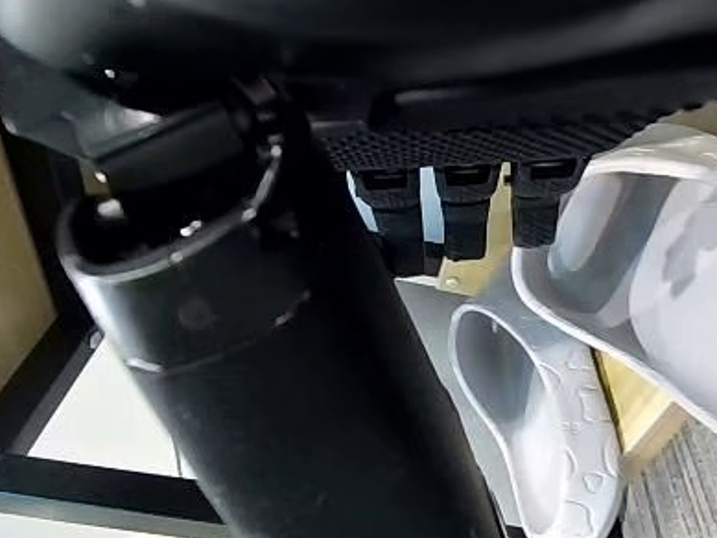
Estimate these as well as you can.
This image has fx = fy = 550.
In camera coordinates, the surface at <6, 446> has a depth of 336 mm.
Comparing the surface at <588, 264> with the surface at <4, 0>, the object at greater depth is the surface at <588, 264>.
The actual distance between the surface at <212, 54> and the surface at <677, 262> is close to 241 mm.
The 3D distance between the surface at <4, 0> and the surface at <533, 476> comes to 330 mm.
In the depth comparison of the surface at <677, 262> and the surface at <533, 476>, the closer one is the surface at <677, 262>.
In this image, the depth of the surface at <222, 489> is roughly 67 mm.
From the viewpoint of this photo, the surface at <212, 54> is 51 mm away.
